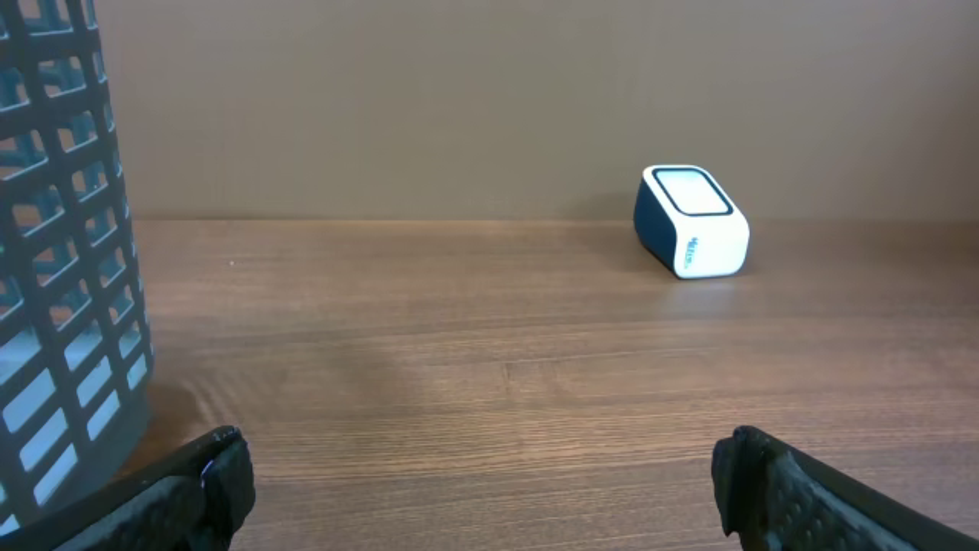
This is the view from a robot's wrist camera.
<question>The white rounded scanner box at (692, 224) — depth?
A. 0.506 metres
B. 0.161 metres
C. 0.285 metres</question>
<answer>A</answer>
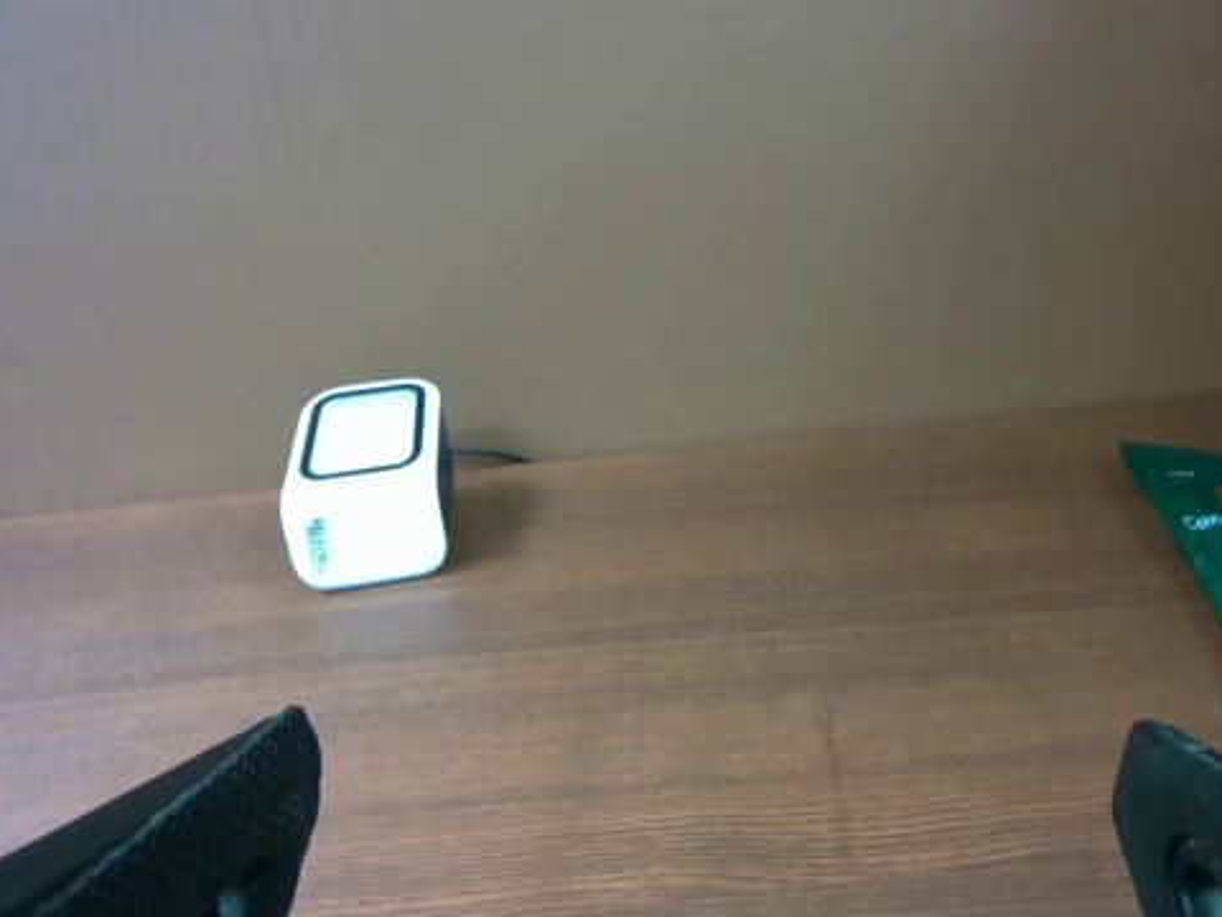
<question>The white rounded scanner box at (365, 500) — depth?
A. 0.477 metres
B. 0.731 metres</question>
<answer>A</answer>
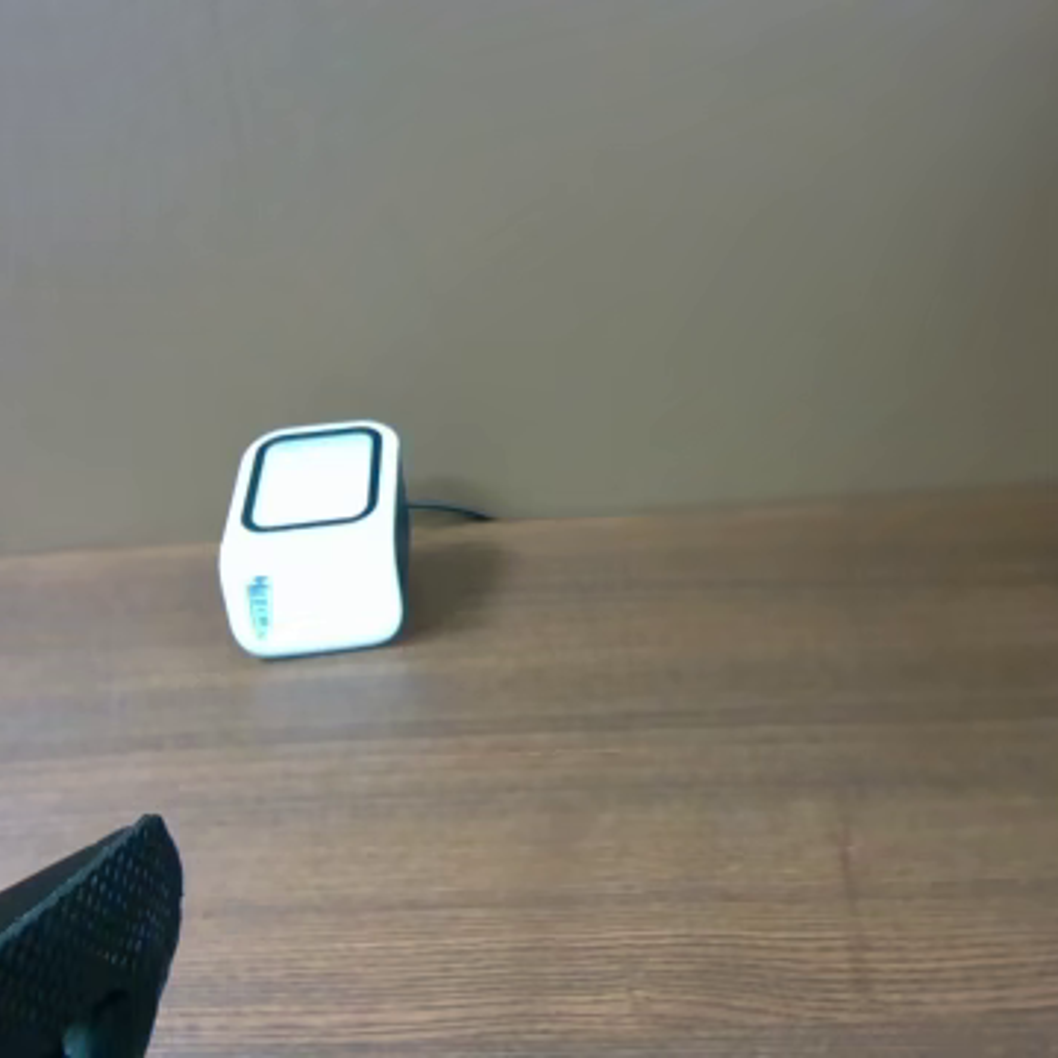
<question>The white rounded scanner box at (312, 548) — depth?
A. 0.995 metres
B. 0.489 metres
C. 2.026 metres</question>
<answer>B</answer>
